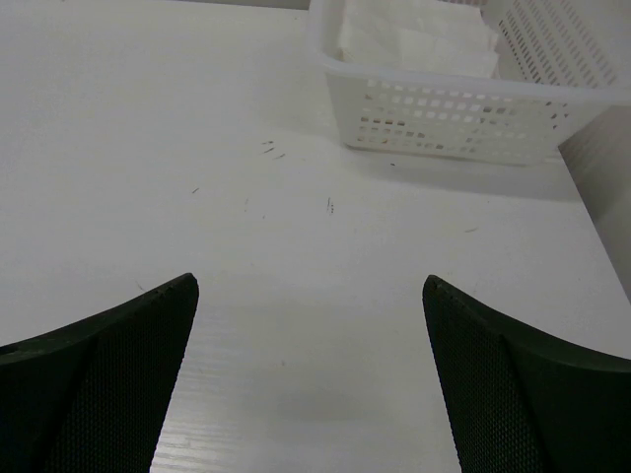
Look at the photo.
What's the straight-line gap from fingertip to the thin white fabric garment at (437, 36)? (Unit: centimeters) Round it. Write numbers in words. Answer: forty-five centimetres
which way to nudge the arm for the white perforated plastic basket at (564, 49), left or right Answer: right
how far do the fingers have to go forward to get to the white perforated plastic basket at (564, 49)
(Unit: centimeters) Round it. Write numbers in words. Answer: thirty centimetres
